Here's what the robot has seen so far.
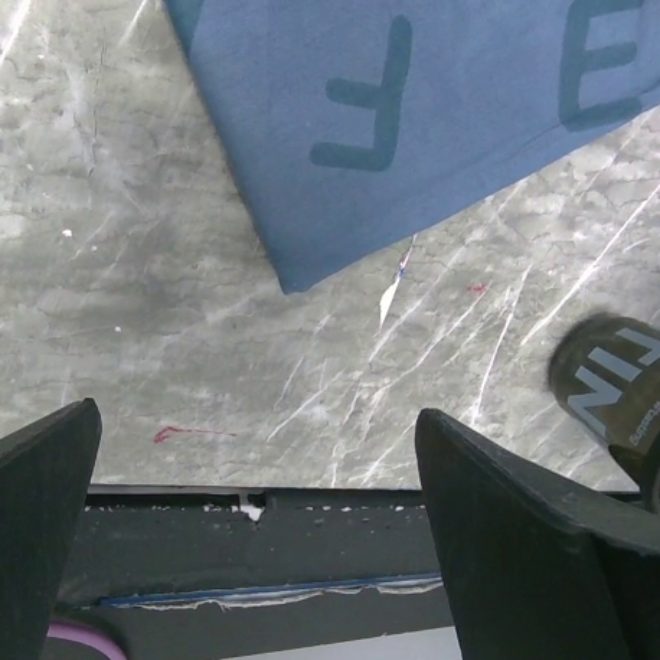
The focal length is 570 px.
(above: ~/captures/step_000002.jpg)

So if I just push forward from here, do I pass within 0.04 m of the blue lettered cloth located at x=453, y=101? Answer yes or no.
No
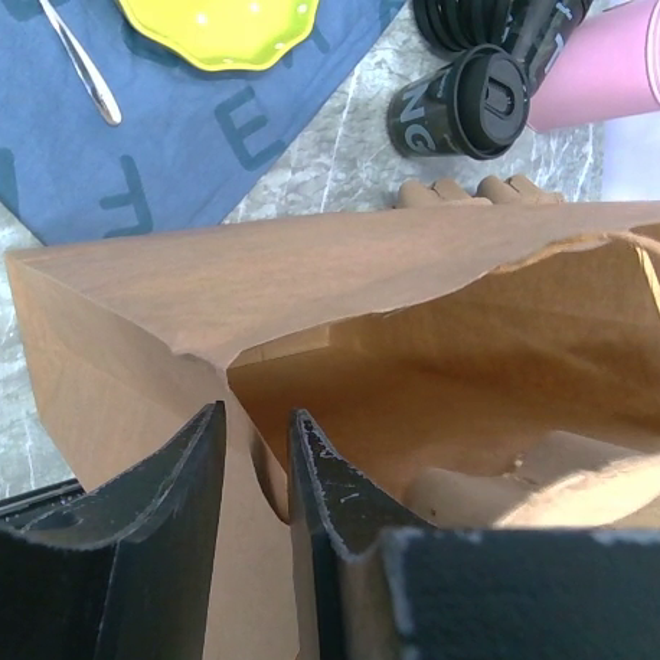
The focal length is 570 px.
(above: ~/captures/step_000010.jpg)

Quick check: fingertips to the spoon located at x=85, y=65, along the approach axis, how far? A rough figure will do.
0.30 m
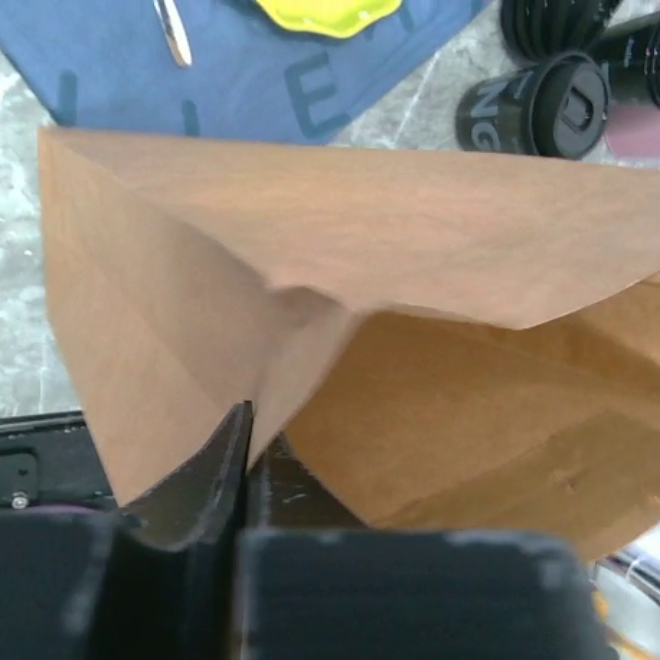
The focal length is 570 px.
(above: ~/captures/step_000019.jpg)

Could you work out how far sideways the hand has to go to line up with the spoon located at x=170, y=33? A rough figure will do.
Left by 0.07 m
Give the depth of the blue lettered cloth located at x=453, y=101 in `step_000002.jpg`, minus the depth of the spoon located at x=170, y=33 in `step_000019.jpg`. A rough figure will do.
-0.14 m
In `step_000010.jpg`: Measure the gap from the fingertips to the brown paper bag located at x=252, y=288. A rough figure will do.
0.07 m
